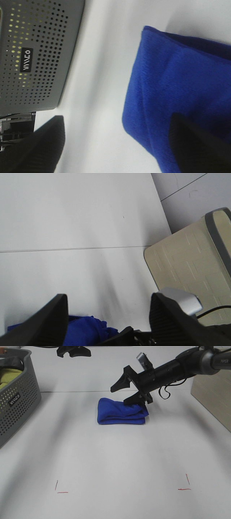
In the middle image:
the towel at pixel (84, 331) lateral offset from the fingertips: 3.8 centimetres to the left
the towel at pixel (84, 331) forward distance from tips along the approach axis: 15.1 centimetres
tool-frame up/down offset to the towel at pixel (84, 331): 15.5 centimetres down
